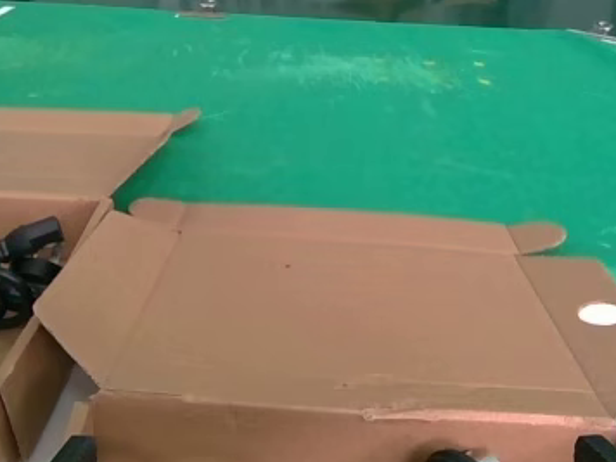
farther object (the surface at column 281, row 326 | the surface at column 474, row 447): the surface at column 281, row 326
the surface at column 227, row 30 z distance from camera: 90.5 centimeters
less depth (the surface at column 357, row 338 vs the surface at column 295, row 213): the surface at column 357, row 338
the surface at column 535, row 263 range from camera: 45.1 centimeters
range to the surface at column 348, row 284: 41.4 centimeters
